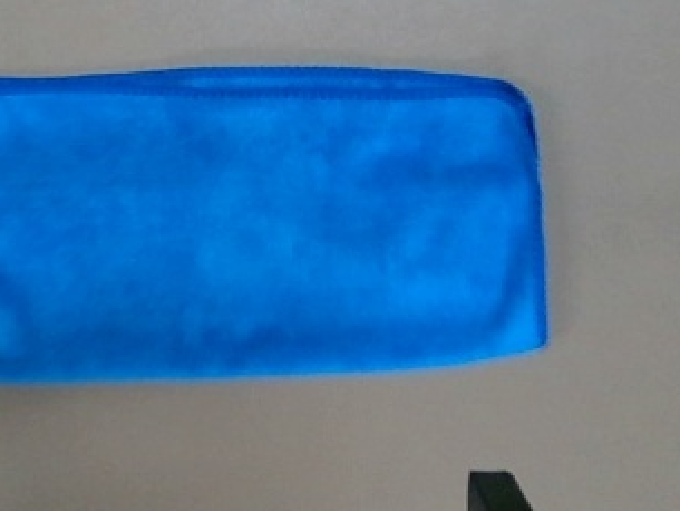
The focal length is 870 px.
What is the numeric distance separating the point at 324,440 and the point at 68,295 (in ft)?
0.478

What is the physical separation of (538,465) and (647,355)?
0.253ft

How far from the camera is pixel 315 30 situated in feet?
1.278

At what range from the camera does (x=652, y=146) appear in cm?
41.5

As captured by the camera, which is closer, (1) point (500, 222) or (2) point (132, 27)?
(2) point (132, 27)

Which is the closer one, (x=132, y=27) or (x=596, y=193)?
(x=132, y=27)

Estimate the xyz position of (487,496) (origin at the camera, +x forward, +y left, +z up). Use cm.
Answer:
(14.4, -2.3, -3.8)

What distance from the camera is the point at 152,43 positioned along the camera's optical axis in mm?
385

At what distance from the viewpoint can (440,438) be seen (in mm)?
446

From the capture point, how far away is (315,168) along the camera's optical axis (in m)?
0.404

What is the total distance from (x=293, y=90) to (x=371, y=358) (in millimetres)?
136

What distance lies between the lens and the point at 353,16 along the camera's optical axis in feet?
1.277

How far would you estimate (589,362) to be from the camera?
1.448 ft

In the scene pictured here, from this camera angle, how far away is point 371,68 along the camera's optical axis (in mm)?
396

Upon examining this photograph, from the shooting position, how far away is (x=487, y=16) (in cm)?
39.4

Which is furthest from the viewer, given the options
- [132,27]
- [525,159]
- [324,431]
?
[324,431]

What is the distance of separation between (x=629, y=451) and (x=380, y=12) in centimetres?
25.3

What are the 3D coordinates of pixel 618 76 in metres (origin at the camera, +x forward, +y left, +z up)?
(0.405, -0.129, 0.083)

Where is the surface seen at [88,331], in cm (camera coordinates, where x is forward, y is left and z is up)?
(41.6, 12.3, -3.7)

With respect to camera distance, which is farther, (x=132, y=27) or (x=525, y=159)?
(x=525, y=159)

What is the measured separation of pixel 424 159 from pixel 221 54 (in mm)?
106

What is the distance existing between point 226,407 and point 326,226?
0.342 feet

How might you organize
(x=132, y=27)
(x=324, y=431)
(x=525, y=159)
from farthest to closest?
1. (x=324, y=431)
2. (x=525, y=159)
3. (x=132, y=27)
